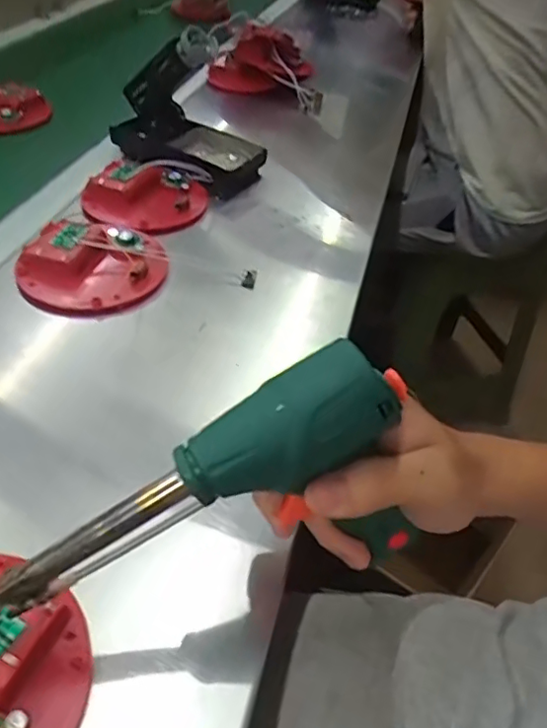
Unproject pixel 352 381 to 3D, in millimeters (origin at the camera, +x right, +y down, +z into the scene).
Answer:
(30, 6, 215)

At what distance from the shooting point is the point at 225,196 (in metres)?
0.624

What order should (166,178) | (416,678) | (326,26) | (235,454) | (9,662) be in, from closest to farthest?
1. (235,454)
2. (9,662)
3. (416,678)
4. (166,178)
5. (326,26)

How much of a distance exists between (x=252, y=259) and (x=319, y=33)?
4.487ft

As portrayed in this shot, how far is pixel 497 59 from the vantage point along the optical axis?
90.2cm

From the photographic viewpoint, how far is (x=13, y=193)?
746 mm

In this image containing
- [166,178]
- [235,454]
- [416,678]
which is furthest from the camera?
[166,178]

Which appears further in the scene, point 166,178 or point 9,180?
point 9,180

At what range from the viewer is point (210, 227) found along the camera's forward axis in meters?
0.618

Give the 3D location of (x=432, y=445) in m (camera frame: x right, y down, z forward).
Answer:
(0.072, 0.037, 0.260)

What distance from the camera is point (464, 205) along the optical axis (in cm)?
102.7

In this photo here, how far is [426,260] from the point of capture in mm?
1098

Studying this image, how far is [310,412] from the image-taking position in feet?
0.713

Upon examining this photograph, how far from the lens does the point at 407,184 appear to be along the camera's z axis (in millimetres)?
1020

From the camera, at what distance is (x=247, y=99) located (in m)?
0.903

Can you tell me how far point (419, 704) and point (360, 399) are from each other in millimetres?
238

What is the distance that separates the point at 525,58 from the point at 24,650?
38.19 inches

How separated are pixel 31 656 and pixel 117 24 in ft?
4.435

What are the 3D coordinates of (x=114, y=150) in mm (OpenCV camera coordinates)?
(-190, -255, 684)

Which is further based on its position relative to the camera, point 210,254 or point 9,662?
point 210,254

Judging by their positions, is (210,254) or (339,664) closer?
(339,664)

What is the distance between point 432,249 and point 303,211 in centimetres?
30.9

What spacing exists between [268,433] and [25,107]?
708mm
